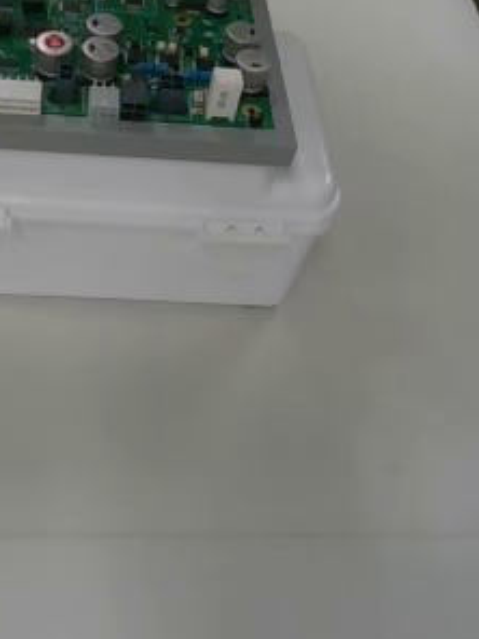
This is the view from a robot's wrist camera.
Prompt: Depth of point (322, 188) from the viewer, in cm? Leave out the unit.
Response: 44.8

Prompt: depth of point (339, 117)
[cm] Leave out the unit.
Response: 65.1

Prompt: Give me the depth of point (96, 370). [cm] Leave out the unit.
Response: 48.8

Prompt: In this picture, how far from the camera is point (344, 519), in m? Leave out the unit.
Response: 0.473

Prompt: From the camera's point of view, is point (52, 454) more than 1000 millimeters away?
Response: No

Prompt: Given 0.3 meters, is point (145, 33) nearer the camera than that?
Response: No

